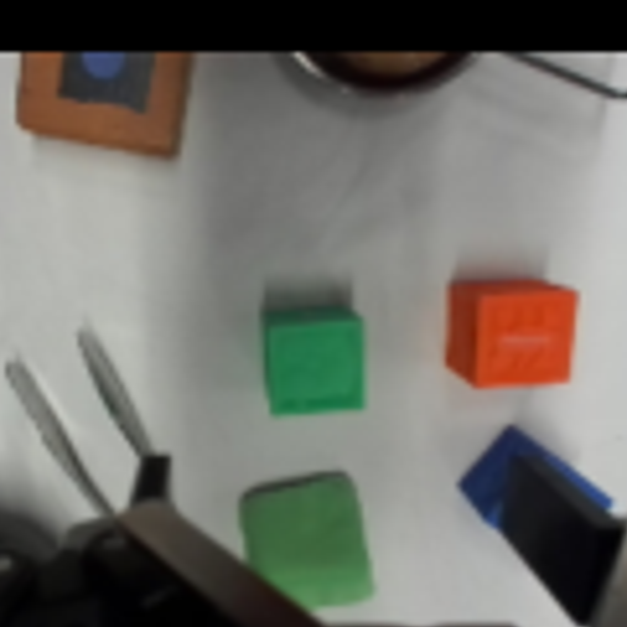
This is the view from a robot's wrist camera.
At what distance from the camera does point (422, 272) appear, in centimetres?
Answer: about 42.8cm
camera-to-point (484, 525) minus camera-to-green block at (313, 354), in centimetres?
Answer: about 8.7cm
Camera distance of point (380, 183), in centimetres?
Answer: about 41.6cm
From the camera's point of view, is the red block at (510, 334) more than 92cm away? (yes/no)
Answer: no
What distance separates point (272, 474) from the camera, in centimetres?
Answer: about 43.5cm
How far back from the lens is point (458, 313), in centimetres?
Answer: about 41.5cm
